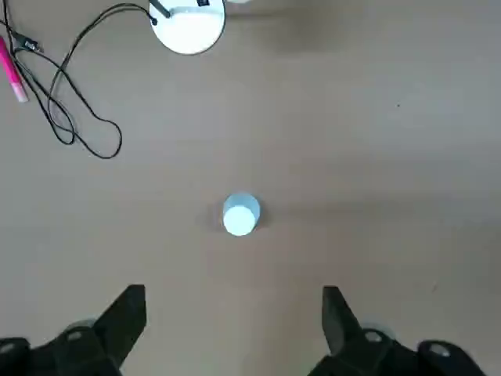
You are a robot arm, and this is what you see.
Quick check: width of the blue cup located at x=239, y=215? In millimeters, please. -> 74 mm
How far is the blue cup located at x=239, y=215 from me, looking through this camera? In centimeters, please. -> 54.9 cm
